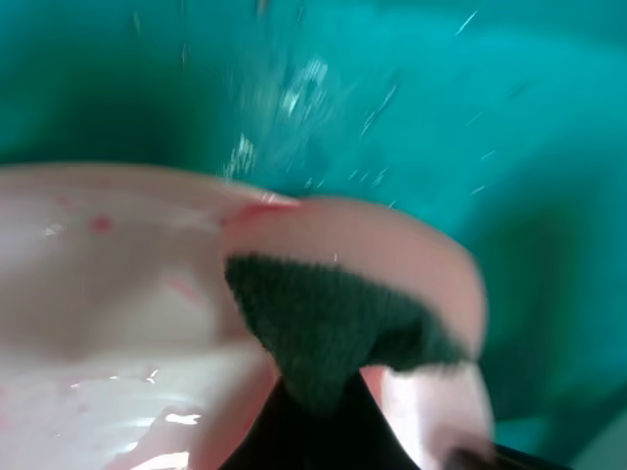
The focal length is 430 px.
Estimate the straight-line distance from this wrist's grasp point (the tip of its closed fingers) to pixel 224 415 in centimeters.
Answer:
4.2

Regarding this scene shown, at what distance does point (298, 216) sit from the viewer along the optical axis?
0.109 meters

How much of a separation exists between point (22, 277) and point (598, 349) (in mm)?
188

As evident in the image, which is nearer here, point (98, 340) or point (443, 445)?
point (98, 340)

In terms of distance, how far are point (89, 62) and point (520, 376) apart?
0.160 meters

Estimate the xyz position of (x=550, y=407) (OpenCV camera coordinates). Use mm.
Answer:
(89, 65, 156)

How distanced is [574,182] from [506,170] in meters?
0.028

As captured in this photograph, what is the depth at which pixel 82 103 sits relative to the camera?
9.3 centimetres

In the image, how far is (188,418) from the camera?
12.1 cm

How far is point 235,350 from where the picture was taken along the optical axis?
4.62 inches

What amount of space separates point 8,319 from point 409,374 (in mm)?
110

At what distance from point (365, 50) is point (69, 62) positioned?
0.223 ft

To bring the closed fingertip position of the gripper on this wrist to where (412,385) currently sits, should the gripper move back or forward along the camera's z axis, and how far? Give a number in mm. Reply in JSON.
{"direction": "forward", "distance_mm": 36}

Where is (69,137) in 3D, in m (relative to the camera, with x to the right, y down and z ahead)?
(-0.054, -0.021, 0.093)

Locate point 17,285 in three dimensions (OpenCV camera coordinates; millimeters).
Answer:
(-70, 12, 101)

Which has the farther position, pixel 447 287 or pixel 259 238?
pixel 447 287

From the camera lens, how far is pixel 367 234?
115 mm

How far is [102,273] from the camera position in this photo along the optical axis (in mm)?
105

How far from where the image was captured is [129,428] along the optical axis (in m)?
0.117

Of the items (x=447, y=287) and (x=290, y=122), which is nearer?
(x=290, y=122)

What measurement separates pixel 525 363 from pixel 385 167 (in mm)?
90

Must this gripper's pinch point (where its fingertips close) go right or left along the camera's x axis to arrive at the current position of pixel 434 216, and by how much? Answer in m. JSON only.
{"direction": "right", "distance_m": 0.035}

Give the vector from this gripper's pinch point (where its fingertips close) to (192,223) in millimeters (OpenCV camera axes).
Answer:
(-30, -37, 10)

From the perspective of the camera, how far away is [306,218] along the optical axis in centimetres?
11.0

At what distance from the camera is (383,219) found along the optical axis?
11.7 cm
